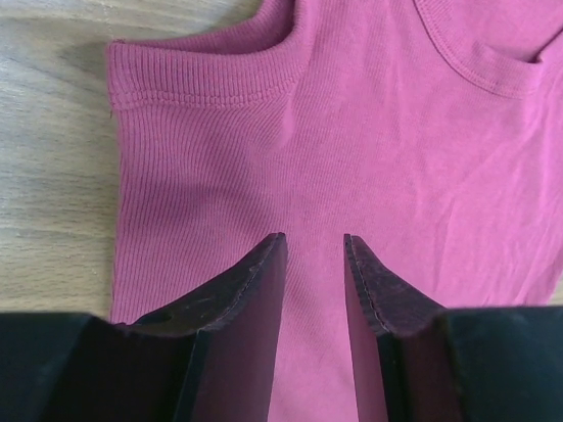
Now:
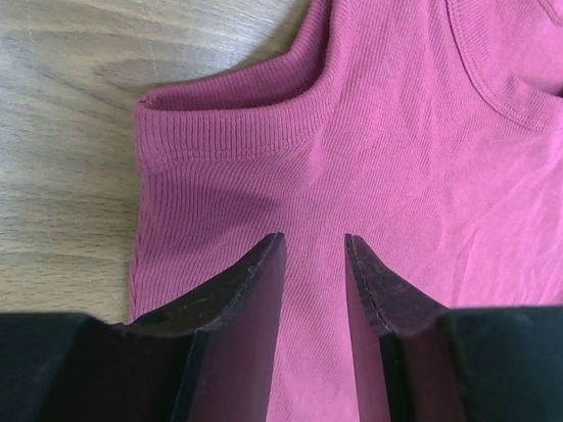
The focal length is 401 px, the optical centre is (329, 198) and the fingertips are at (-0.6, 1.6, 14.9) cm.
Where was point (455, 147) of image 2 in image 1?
[424, 114]
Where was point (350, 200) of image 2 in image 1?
[321, 164]
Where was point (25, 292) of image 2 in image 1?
[6, 267]
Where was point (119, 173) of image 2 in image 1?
[89, 151]
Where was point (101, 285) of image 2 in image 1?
[79, 260]
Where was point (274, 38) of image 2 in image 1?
[229, 18]
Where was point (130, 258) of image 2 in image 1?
[107, 231]
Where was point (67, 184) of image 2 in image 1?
[40, 162]
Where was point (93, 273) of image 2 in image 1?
[71, 248]
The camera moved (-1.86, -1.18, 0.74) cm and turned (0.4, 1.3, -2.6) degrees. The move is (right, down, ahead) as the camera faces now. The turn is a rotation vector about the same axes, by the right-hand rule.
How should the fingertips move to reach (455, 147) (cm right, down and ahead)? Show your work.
Same point in image 1: (424, 114)
Lens distortion: small
Corrected for the turn = (424, 114) rotated by (-0.4, -1.3, 2.6) degrees = (418, 122)
Shift in x = 418 - 455 = -37 px
Pixels from centre = 418 - 329 = 89 px
Depth = (focal length * move right - pixels from centre * move ahead) / shift = (401 * (-1.86) - 89 * 0.74) / (-37) = (-745.86 - 65.86) / (-37) = -811.72 / (-37) = 21.9 cm
Right of the camera = (x - centre x) * depth / focal length = (455 - 329) * 21.9 / 401 = 6.9 cm
Down from the camera = (y - centre y) * depth / focal length = (147 - 198) * 21.9 / 401 = -2.8 cm
Offset = (right, down, depth) - fingertips = (6.9, -2.8, 21.9) - (-0.6, 1.6, 14.9) = (7.5, -4.4, 7.0) cm
Would closing now pinch that exact spot? no
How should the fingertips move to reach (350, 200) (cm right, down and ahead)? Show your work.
Same point in image 1: (321, 164)
Lens distortion: small
Corrected for the turn = (321, 164) rotated by (-0.4, -1.3, 2.6) degrees = (313, 166)
Shift in x = 313 - 350 = -37 px
Pixels from centre = 313 - 329 = -16 px
Depth = (focal length * move right - pixels from centre * move ahead) / shift = (401 * (-1.86) - (-16) * 0.74) / (-37) = (-745.86 - (-11.84)) / (-37) = -734.02 / (-37) = 19.8 cm
Right of the camera = (x - centre x) * depth / focal length = (350 - 329) * 19.8 / 401 = 1.0 cm
Down from the camera = (y - centre y) * depth / focal length = (200 - 198) * 19.8 / 401 = 0.1 cm
Offset = (right, down, depth) - fingertips = (1.0, 0.1, 19.8) - (-0.6, 1.6, 14.9) = (1.6, -1.5, 4.9) cm
Would closing now pinch that exact spot? no
